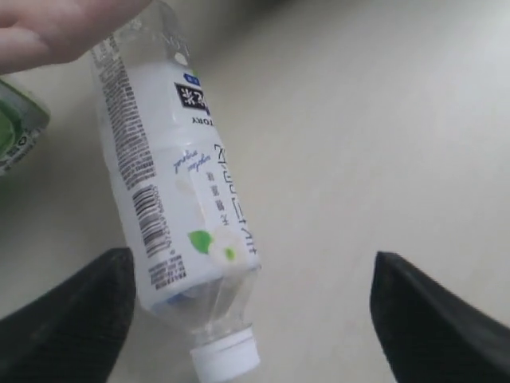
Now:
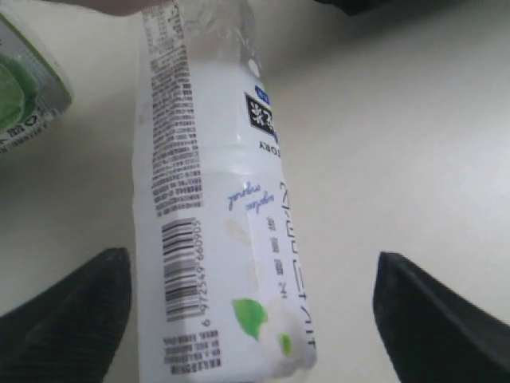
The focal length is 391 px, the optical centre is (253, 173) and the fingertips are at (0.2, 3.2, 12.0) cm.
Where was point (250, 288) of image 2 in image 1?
[199, 222]
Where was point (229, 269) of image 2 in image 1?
[182, 213]
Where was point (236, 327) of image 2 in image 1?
[192, 250]
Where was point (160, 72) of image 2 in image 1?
[107, 81]
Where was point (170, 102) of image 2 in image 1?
[119, 104]
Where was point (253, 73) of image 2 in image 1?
[181, 63]
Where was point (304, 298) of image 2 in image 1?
[243, 223]
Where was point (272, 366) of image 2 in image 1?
[221, 269]
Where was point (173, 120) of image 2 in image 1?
[123, 118]
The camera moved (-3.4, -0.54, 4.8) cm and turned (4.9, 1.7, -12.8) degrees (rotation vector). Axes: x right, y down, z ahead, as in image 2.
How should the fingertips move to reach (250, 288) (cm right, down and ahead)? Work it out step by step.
In image 1: (199, 222)
Lens distortion: small
Corrected for the turn = (199, 222) rotated by (-4.9, -1.7, 12.8) degrees = (173, 242)
Shift in x = 173 − 250 = -77 px
Pixels from centre = 173 − 253 = -80 px
Depth = (focal length × move right − pixels from centre × move ahead) ÷ shift = (391 × (-3.4) − (-80) × 4.8) ÷ (-77) = (-1329.4 − (-384)) ÷ (-77) = -945.4 ÷ (-77) = 12.3 cm
Right of the camera = (x − centre x) × depth ÷ focal length = (250 − 253) × 12.3 ÷ 391 = -0.1 cm
Down from the camera = (y − centre y) × depth ÷ focal length = (288 − 173) × 12.3 ÷ 391 = 3.6 cm
Offset = (right, down, depth) − fingertips = (-0.1, 3.6, 12.3) − (0.2, 3.2, 12.0) = (-0.3, 0.4, 0.3) cm
Between the fingers? yes
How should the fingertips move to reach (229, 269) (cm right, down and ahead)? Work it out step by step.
In image 1: (182, 213)
Lens distortion: small
Corrected for the turn = (182, 213) rotated by (-4.9, -1.7, 12.8) degrees = (158, 229)
Shift in x = 158 − 229 = -71 px
Pixels from centre = 158 − 253 = -95 px
Depth = (focal length × move right − pixels from centre × move ahead) ÷ shift = (391 × (-3.4) − (-95) × 4.8) ÷ (-71) = (-1329.4 − (-456)) ÷ (-71) = -873.4 ÷ (-71) = 12.3 cm
Right of the camera = (x − centre x) × depth ÷ focal length = (229 − 253) × 12.3 ÷ 391 = -0.8 cm
Down from the camera = (y − centre y) × depth ÷ focal length = (269 − 173) × 12.3 ÷ 391 = 3.0 cm
Offset = (right, down, depth) − fingertips = (-0.8, 3.0, 12.3) − (0.2, 3.2, 12.0) = (-1.0, -0.2, 0.3) cm
Between the fingers? yes
